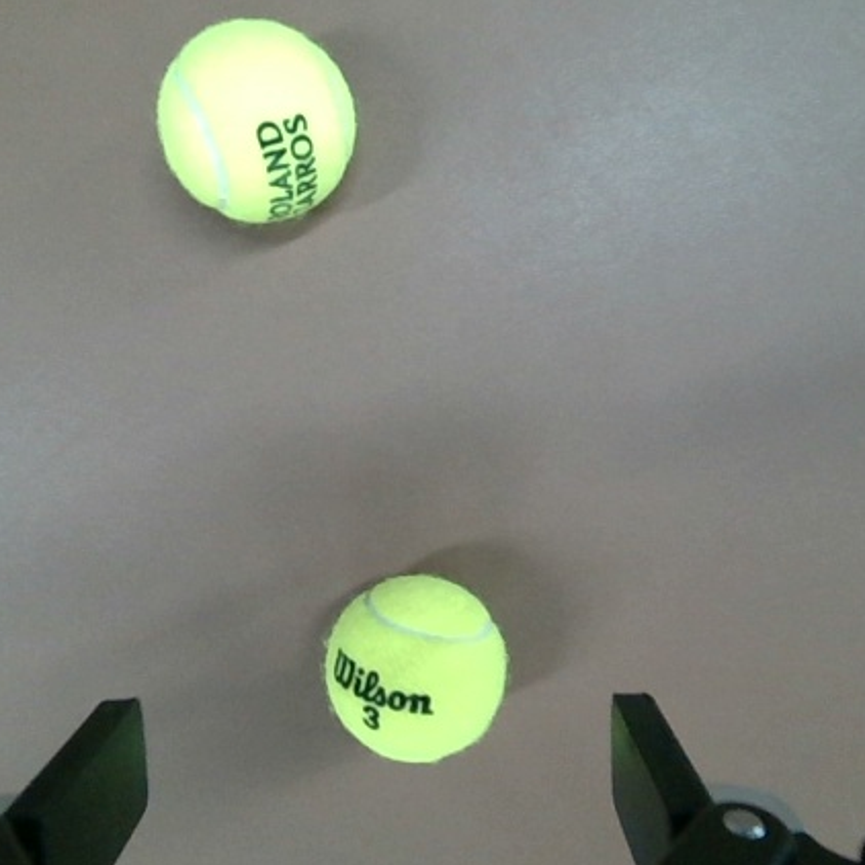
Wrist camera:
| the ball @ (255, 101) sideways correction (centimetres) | 4.4 to the left |
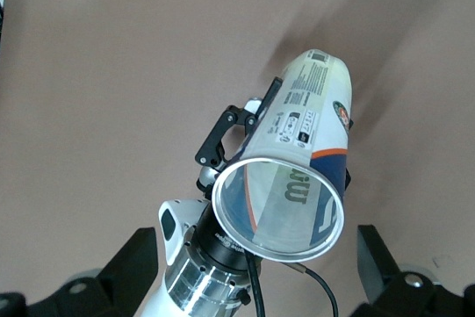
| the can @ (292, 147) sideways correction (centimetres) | 1.7 to the right |
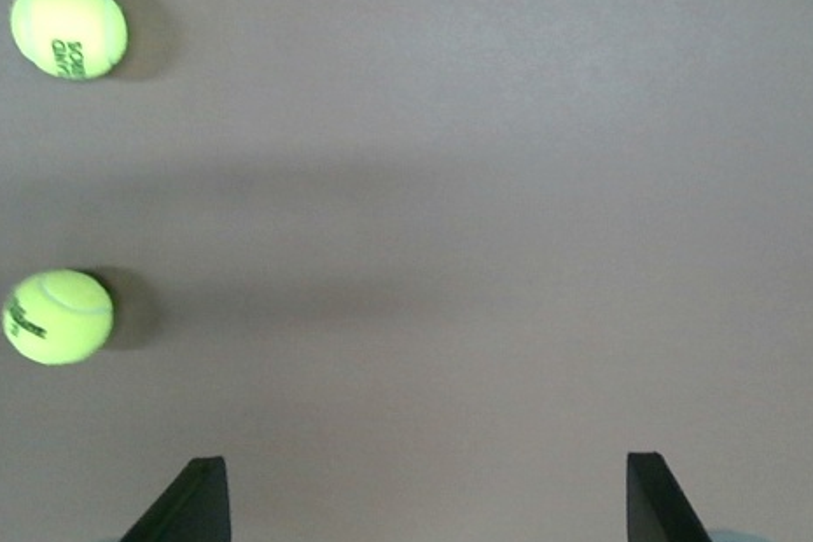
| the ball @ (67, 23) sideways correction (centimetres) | 24.7 to the left |
